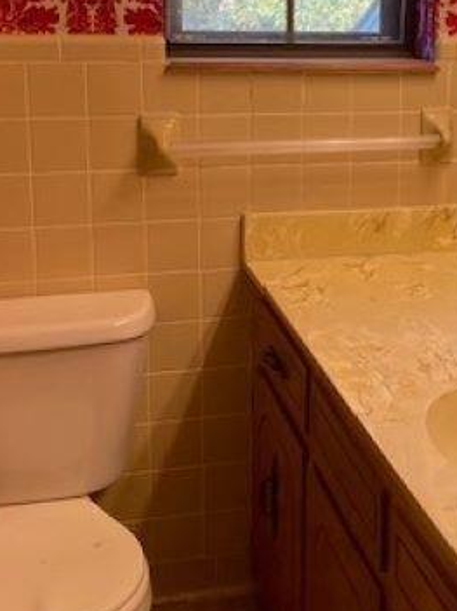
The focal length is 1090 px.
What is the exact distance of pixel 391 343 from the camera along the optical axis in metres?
1.93

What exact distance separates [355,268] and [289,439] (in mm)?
456

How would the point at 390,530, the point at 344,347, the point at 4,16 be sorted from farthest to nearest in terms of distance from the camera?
the point at 4,16 → the point at 344,347 → the point at 390,530

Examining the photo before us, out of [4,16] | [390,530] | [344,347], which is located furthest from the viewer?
[4,16]

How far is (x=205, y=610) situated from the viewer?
269cm

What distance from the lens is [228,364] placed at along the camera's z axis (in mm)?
2576

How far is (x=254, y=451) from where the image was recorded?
2.56 meters

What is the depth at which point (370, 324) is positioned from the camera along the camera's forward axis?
204cm

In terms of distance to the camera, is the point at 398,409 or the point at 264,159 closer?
the point at 398,409

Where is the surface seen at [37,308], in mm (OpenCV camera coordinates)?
(-396, 4, 2348)

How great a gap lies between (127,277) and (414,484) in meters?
1.19

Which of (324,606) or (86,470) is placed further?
(86,470)

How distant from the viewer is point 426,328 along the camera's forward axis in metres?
2.02

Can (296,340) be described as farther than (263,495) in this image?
No

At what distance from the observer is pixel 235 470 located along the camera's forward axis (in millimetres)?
2658

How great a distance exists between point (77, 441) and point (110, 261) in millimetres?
396

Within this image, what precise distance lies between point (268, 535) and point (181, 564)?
35 centimetres

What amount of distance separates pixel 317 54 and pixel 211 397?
0.84 m

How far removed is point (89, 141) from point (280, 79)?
0.44m

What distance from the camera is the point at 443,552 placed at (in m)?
1.29

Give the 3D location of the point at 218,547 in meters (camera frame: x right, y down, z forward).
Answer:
(-0.02, 0.58, 2.71)

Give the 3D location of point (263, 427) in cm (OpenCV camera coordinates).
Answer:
(8, 27, 243)

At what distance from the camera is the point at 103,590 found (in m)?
2.00
